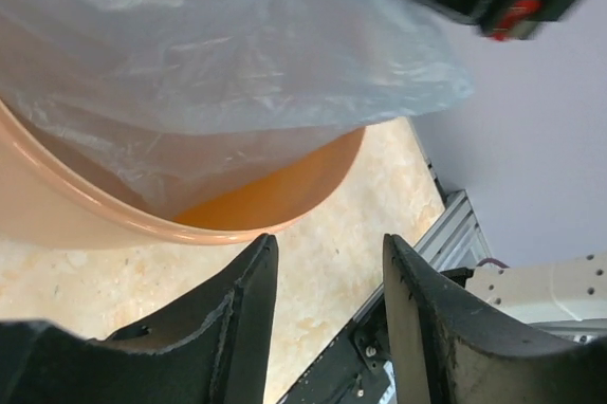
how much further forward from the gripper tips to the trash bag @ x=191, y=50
0.090 m.
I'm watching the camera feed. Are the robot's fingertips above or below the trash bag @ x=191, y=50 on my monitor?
Below.
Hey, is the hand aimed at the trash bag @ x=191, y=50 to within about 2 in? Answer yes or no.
No.
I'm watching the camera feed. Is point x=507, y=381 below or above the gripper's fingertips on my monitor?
Below.
